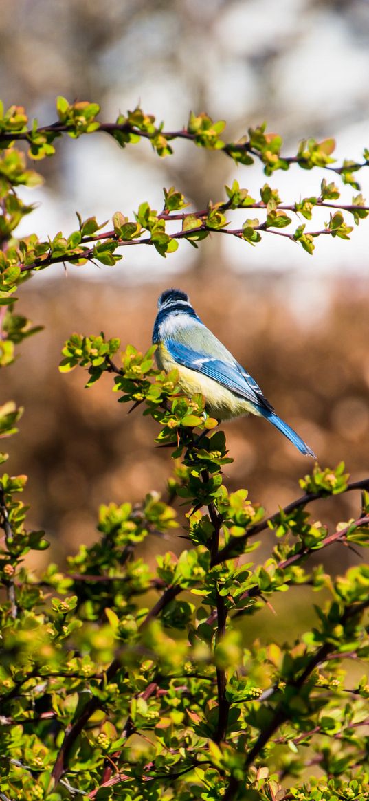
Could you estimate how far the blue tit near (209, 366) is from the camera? I'd estimate 50 centimeters.
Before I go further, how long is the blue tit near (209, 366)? Looks like 11 centimeters.
